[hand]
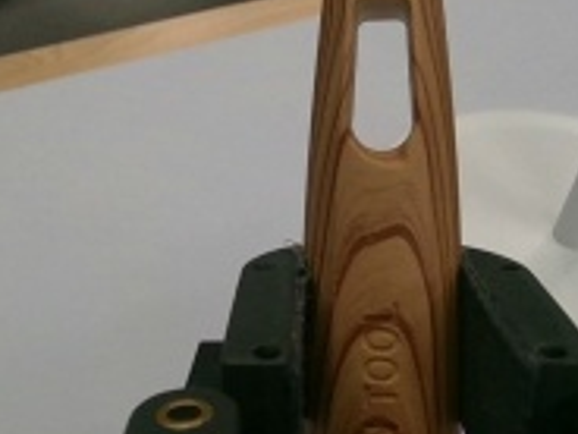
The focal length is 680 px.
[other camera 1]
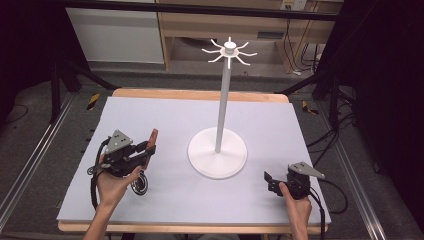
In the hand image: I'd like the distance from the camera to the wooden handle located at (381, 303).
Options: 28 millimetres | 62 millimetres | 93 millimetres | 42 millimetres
93 millimetres
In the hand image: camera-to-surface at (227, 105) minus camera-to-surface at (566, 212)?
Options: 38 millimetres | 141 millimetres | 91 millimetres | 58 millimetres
91 millimetres
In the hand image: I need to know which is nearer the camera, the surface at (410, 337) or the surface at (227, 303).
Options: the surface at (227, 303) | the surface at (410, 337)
the surface at (410, 337)
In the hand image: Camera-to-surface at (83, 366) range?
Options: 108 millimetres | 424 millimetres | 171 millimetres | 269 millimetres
269 millimetres
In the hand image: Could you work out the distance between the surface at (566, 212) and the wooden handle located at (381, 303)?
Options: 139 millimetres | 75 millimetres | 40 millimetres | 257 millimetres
257 millimetres
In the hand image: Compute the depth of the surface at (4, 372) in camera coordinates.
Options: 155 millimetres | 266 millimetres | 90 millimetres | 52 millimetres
266 millimetres
